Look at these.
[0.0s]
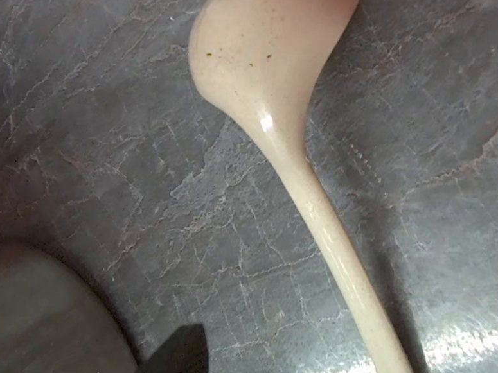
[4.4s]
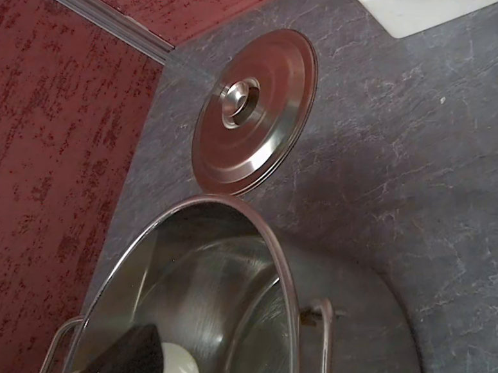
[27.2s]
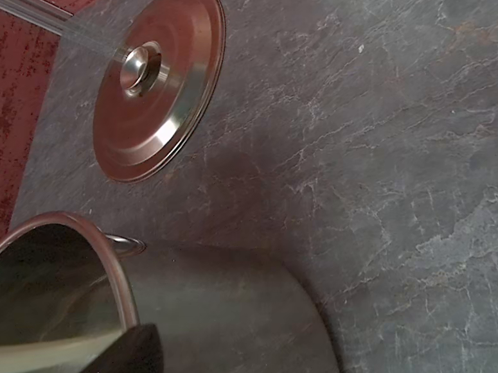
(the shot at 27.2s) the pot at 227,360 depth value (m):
0.26
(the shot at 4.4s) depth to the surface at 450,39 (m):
0.43
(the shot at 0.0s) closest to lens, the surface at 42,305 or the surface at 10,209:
surface at 42,305
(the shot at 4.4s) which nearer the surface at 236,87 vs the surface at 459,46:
surface at 459,46
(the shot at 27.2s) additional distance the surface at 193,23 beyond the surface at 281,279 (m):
0.21
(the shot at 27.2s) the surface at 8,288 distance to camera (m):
0.39
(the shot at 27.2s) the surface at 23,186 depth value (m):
0.82
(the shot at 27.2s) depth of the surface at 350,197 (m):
0.35
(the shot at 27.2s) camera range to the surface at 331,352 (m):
0.33
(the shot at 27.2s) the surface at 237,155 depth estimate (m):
0.47
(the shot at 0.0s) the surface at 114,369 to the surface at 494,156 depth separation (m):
0.12
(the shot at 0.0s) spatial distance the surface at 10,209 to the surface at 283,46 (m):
0.26
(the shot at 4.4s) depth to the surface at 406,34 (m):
0.48
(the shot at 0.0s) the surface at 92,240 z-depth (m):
0.32
